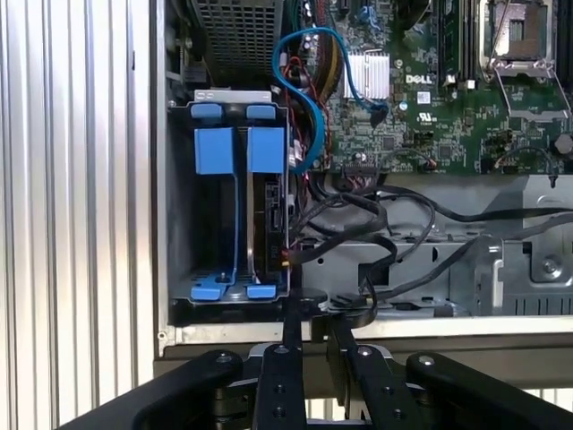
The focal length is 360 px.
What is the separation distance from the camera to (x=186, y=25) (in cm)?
22.2

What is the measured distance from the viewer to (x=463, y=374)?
9.4 cm

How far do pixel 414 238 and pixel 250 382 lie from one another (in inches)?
9.04

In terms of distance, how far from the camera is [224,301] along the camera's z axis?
20.8 centimetres

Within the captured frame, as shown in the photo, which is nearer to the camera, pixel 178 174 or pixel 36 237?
pixel 178 174

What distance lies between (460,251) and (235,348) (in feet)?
0.56

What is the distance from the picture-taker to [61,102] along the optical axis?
340 mm

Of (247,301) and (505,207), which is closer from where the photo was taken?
(247,301)

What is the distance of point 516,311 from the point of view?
278 millimetres

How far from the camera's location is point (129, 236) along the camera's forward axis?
13.73 inches

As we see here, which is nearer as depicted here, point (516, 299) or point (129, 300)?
point (516, 299)

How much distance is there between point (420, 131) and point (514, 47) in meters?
0.13

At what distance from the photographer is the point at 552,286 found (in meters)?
0.28

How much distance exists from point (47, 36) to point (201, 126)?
0.25m

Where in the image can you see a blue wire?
(315, 113)

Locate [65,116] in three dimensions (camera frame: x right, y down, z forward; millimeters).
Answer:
(-214, -101, 341)

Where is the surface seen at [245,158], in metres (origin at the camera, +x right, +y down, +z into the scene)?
(-0.026, -0.040, 0.229)

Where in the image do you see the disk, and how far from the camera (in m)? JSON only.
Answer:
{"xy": [266, 225], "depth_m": 0.212}

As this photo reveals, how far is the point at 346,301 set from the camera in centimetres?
25.7
